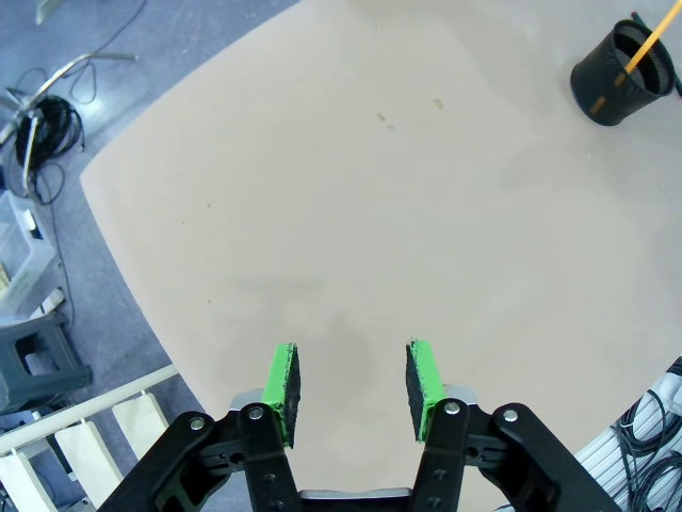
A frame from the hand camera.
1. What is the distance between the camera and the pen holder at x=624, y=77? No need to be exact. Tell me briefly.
Estimated at 25 centimetres.
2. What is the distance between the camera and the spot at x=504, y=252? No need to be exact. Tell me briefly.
Estimated at 35 centimetres.
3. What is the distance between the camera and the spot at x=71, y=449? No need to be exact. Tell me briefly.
Estimated at 89 centimetres.
